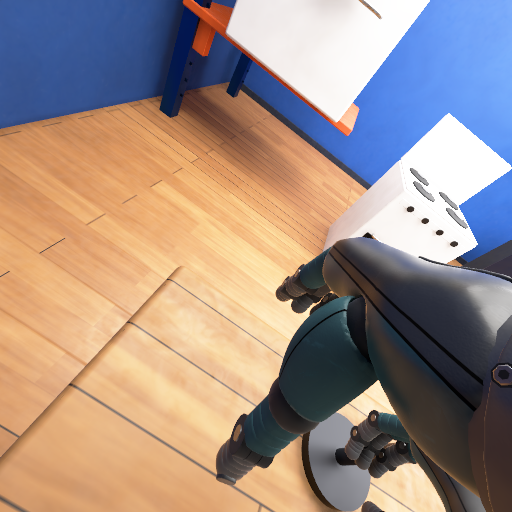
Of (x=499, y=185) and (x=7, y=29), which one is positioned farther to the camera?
(x=499, y=185)

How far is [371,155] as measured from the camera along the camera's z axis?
364.5 centimetres

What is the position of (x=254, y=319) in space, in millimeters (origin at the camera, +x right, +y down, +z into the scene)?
(-3, 123, 503)

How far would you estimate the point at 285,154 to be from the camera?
10.419 ft

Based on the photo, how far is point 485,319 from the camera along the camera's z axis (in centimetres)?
5.2

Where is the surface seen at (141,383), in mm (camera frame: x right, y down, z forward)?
(-155, 172, 352)

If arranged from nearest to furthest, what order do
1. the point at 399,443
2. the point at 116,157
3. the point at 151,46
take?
the point at 399,443 < the point at 116,157 < the point at 151,46

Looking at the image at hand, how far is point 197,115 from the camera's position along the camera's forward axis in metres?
2.65

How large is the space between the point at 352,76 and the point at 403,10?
1.128ft

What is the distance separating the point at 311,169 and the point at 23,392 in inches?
127.78

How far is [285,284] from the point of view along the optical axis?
19.6 centimetres

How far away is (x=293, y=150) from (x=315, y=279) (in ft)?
11.59

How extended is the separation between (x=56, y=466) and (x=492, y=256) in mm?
4279

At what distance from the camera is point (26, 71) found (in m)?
1.38

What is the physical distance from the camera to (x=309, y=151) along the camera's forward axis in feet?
11.96

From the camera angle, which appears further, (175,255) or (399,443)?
(175,255)

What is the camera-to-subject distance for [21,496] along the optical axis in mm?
251

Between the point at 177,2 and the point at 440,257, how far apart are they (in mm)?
2701

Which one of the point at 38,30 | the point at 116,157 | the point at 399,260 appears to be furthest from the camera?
the point at 116,157

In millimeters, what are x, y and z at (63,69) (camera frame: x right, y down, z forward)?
(-1143, -1107, 1545)

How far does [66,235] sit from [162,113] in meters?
1.60

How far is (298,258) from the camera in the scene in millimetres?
2105

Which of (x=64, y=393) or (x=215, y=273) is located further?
(x=215, y=273)
